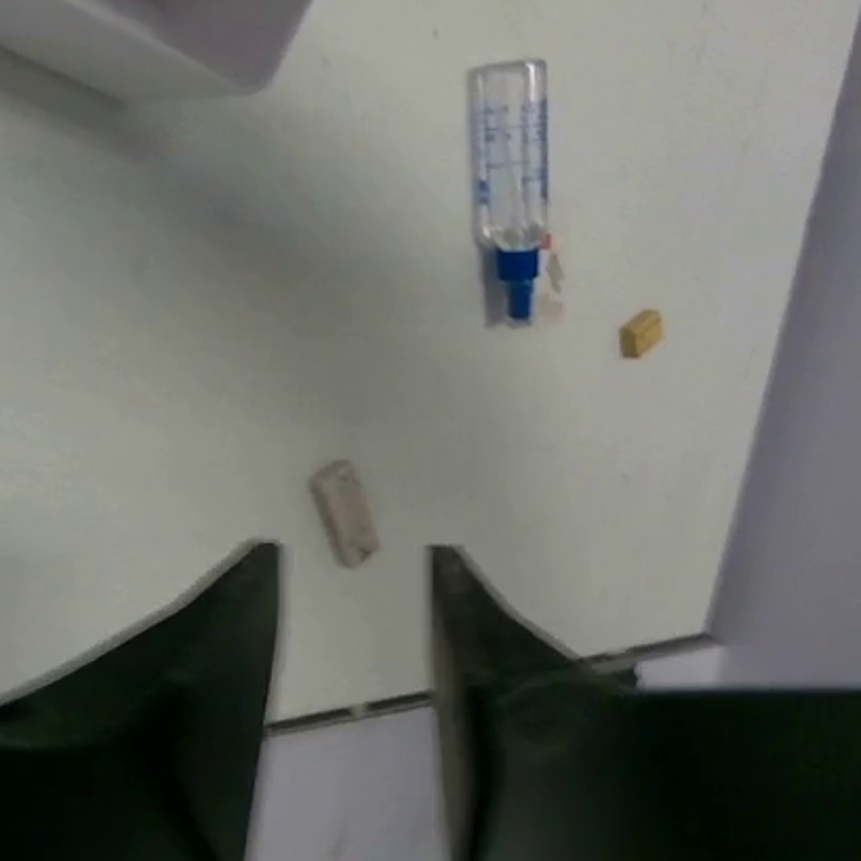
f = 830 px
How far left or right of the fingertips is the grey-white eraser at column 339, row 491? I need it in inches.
About 0.6 inches to the left, I think.
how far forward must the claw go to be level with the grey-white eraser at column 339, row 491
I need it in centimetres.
About 16.3 centimetres.
